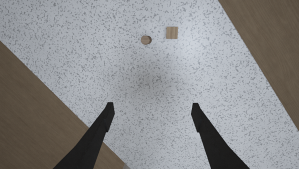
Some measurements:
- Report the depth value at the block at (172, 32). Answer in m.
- approximately 0.33 metres
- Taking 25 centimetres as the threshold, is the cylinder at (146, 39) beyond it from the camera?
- yes
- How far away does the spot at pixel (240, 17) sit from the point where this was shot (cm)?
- approximately 103 centimetres
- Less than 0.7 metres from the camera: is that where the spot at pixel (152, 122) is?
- yes
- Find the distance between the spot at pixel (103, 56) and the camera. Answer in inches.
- approximately 16 inches
